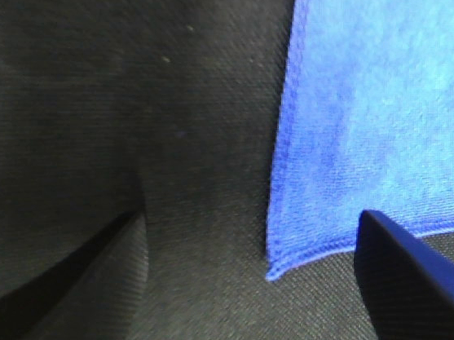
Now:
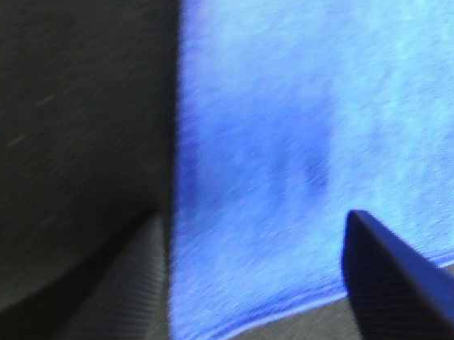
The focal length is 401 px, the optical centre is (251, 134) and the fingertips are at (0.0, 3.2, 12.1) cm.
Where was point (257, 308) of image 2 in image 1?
[334, 240]
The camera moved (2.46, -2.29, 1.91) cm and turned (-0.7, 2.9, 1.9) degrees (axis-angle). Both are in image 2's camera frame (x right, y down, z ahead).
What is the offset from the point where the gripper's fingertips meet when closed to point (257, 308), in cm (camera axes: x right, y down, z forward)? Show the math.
Match in image 1: (334, 240)
Lens distortion: small
With the camera's turn undone = (334, 240) rotated by (0.7, -2.9, -1.9) degrees = (316, 231)
Disparity in y = 231 - 308 = -77 px
Pixels from centre = 231 - 134 = 97 px
Depth = (focal length * move down - pixels from centre * move ahead) / disparity = (401 * (-2.29) - 97 * 1.91) / (-77) = (-918.29 - 185.27) / (-77) = -1103.56 / (-77) = 14.3 cm
Right of the camera = (x - centre x) * depth / focal length = (257 - 251) * 14.3 / 401 = 0.2 cm
Down from the camera = (y - centre y) * depth / focal length = (308 - 134) * 14.3 / 401 = 6.2 cm
From the fingertips = (right, down, depth) - fingertips = (0.2, 6.2, 14.3) - (0.0, 3.2, 12.1) = (0.2, 3.0, 2.2) cm
Is that point where the fingertips would close? no
